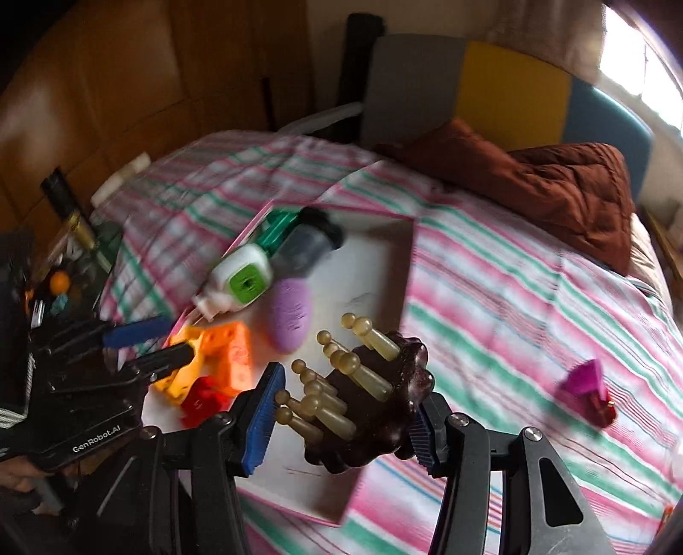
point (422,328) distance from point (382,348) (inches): 5.5
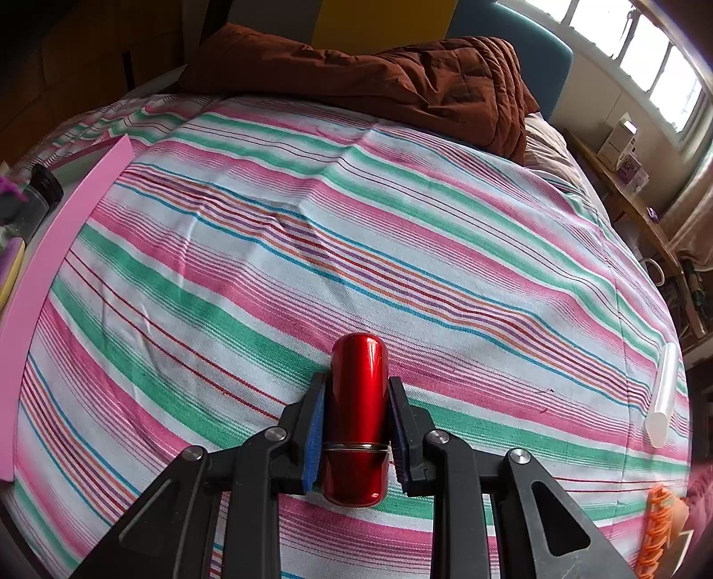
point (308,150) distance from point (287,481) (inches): 9.1
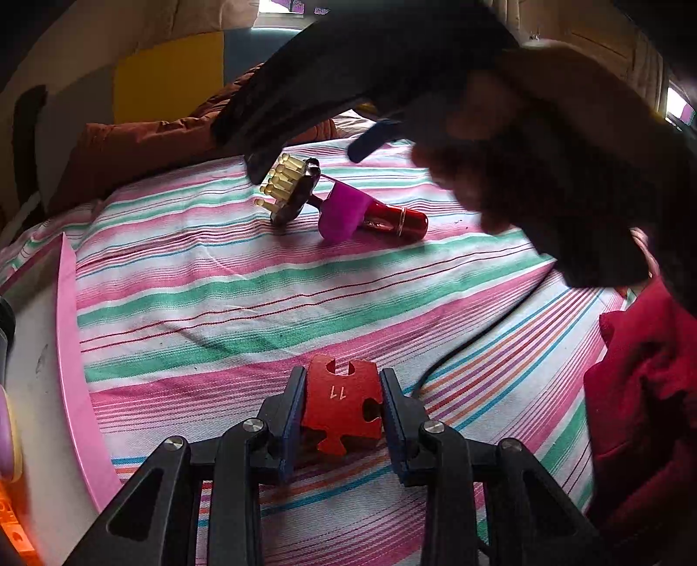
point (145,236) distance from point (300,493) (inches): 9.0
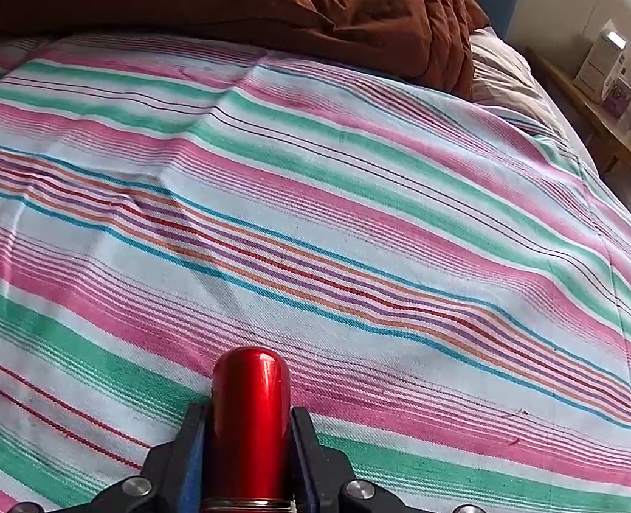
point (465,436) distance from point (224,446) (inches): 3.8
